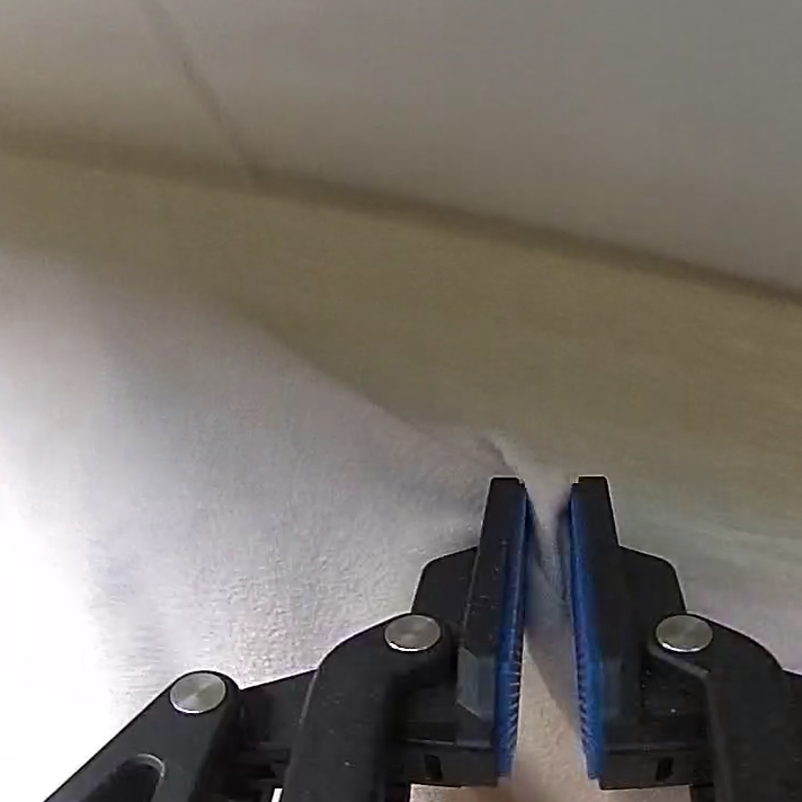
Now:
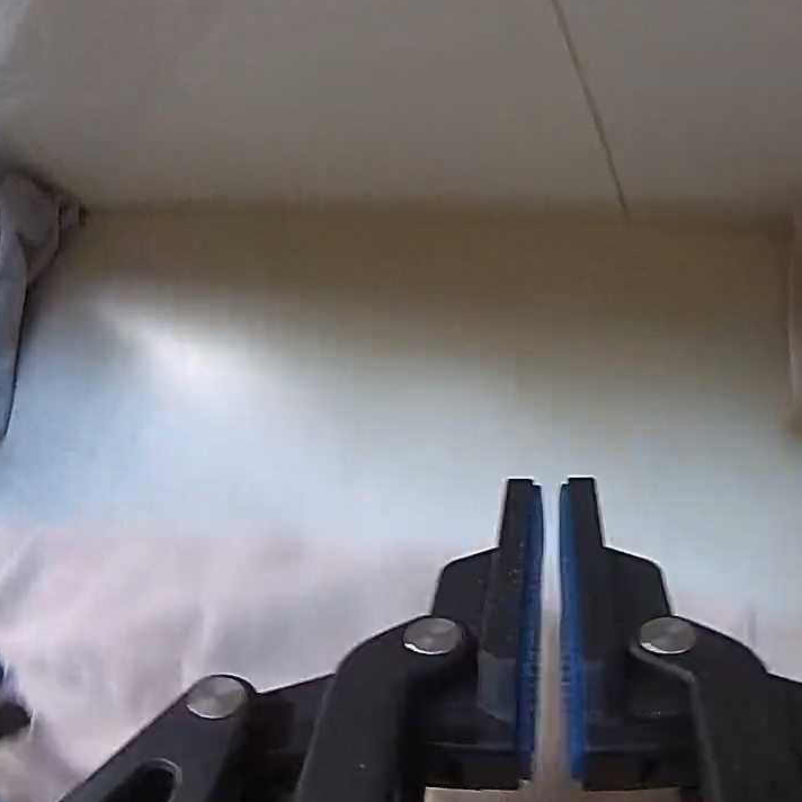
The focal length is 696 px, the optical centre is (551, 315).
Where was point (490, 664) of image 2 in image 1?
on the gripper
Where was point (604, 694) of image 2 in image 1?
on the gripper
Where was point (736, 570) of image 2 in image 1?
hidden
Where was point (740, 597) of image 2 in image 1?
hidden
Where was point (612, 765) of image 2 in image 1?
on the gripper
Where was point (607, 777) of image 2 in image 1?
on the gripper
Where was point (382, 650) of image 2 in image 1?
on the gripper
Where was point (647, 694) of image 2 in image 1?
on the gripper
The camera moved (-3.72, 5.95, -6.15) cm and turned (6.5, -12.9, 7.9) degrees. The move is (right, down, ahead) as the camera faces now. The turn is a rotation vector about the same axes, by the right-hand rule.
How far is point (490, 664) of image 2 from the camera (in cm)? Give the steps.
Same point in image 1: it moves with the camera, so can't triangulate
Depth ≈ 7.4 cm
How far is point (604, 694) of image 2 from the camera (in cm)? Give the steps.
Same point in image 1: it moves with the camera, so can't triangulate
Depth ≈ 7.1 cm
